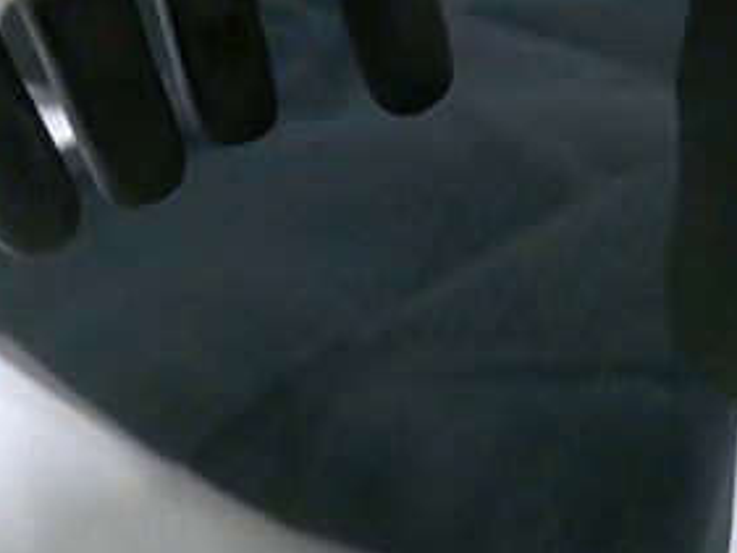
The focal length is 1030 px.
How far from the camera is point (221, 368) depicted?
0.355 m

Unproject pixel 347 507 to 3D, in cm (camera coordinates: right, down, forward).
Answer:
(-0.6, 7.0, 30.9)

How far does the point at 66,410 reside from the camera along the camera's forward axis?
1.198 feet

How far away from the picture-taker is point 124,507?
0.326m

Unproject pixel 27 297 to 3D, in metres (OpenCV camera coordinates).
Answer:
(-0.134, 0.008, 0.402)

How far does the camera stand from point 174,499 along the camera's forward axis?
0.327 metres

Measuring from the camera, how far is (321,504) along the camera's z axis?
1.024ft

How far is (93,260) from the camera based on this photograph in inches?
16.27

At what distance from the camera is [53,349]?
38.0 cm

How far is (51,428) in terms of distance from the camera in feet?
1.176

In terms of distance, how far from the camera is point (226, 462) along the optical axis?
12.98 inches
